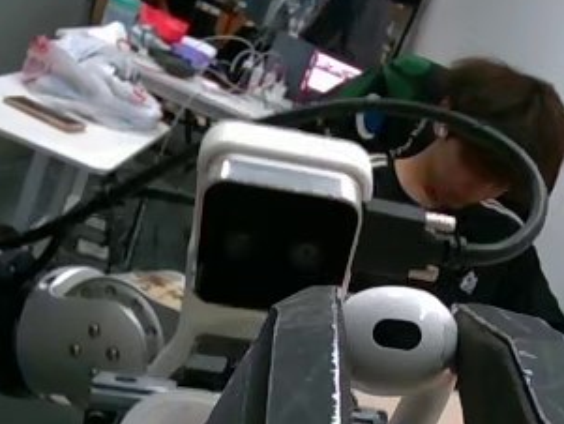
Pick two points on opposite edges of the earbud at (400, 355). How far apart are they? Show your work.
Real span ≈ 1.5 cm
Opposite edges: (400, 287), (400, 394)
Span in the image = 394 − 287 = 107 px
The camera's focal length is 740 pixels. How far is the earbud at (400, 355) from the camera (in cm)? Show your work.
Depth = focal length × real span ÷ span in the image = 740 × 1.5 ÷ 107 = 10.4 cm
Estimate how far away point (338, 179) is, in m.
0.19
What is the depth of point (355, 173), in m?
0.19
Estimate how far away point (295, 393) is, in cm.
7.0
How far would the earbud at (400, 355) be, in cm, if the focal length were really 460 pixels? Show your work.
Depth = focal length × real span ÷ span in the image = 460 × 1.5 ÷ 107 = 6.4 cm
